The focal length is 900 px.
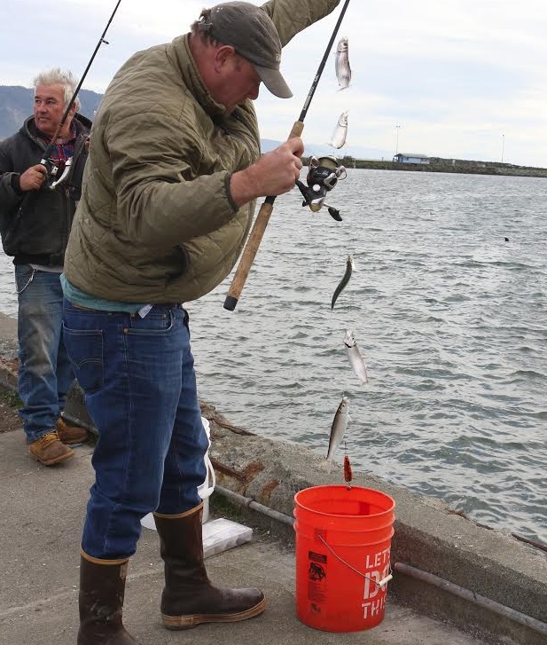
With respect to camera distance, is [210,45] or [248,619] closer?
[210,45]

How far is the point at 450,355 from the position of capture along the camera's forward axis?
13.9m

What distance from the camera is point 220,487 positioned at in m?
4.59

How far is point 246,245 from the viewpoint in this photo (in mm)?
3078

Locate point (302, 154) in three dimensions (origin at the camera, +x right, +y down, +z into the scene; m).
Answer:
(0.09, -0.52, 2.76)

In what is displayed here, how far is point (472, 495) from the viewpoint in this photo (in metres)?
8.55

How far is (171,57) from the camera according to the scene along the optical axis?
285cm

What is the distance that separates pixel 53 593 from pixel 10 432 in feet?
7.17

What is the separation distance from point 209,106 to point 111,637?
1.83 m

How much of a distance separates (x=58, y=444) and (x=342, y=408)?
2.13 m

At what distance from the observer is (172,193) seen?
2.49 m

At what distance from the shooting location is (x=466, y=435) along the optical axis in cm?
1014

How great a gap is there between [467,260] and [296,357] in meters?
15.4

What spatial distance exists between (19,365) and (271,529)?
8.10 feet

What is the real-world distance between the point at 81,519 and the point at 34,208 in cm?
181

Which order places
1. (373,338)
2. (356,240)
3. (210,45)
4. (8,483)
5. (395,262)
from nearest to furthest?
(210,45)
(8,483)
(373,338)
(395,262)
(356,240)

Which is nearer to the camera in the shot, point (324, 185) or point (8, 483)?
point (324, 185)

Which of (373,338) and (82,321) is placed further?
(373,338)

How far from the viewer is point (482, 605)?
3437 millimetres

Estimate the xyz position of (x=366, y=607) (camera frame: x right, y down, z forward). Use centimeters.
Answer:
(36, 109, 345)

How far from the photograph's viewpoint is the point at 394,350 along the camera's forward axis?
14085 mm

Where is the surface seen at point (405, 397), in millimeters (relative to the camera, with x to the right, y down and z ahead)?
(1693, 953, 11468)

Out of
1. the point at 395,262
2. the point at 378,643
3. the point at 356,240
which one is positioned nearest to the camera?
the point at 378,643
